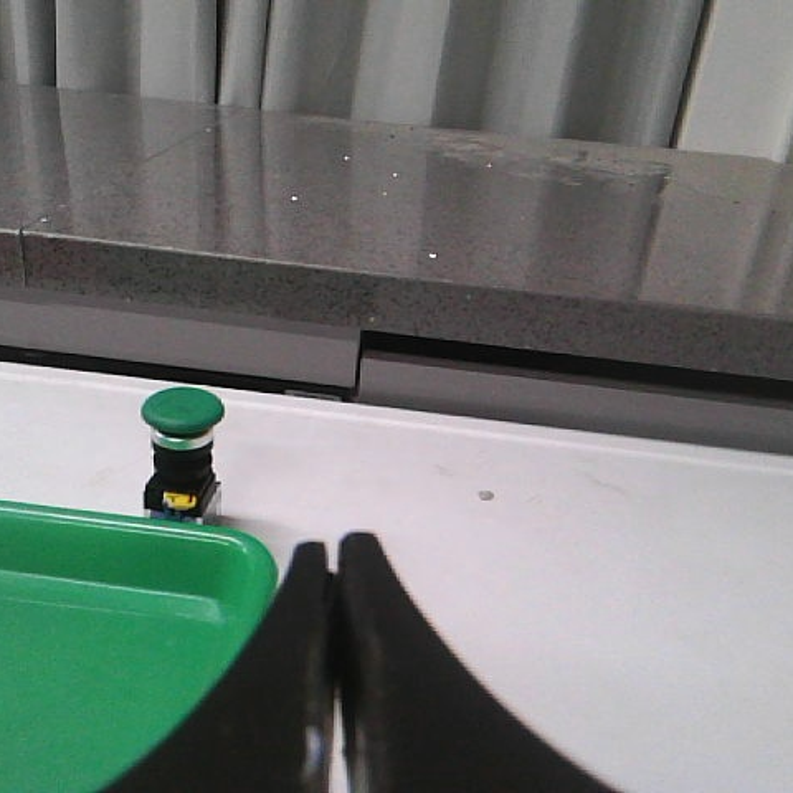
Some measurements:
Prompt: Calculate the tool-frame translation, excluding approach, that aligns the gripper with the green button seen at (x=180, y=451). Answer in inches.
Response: 2.9 left, then 3.7 down

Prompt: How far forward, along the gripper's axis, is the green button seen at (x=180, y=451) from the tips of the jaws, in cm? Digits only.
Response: 24.3

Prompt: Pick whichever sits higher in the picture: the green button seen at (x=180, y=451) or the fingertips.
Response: the green button seen at (x=180, y=451)

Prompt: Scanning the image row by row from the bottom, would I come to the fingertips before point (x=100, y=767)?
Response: no

